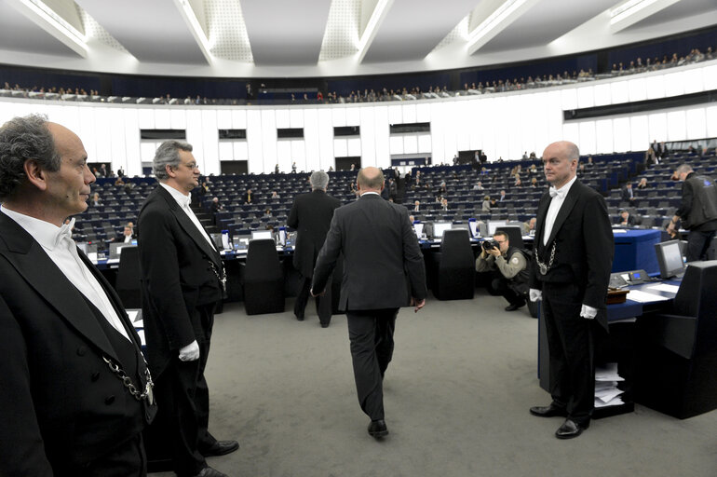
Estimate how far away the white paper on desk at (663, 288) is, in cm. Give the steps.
Edges: (650, 284), (678, 290)
Real size ≈ 20.5 cm
Size in the image = √((678 - 650)² + (290 - 284)²) = 29 px
Focal length ≈ 460 px
Depth = focal length × real size / size in the image = 460 × 20.5 / 29 = 325.2 cm
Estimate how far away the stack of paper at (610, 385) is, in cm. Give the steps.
Edges: (608, 363), (608, 405)
Real size ≈ 27.1 cm
Size in the image = 405 - 363 = 42 px
Depth = focal length × real size / size in the image = 460 × 27.1 / 42 = 296.8 cm
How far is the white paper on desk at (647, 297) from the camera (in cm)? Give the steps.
Edges: (628, 292), (667, 300)
Real size ≈ 25.8 cm
Size in the image = √((667 - 628)² + (300 - 292)²) = 40 px
Depth = focal length × real size / size in the image = 460 × 25.8 / 40 = 296.7 cm
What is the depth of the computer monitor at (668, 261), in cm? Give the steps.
Edges: (667, 240), (674, 277)
Real size ≈ 29.0 cm
Size in the image = √((674 - 667)² + (277 - 240)²) = 38 px
Depth = focal length × real size / size in the image = 460 × 29.0 / 38 = 351.1 cm
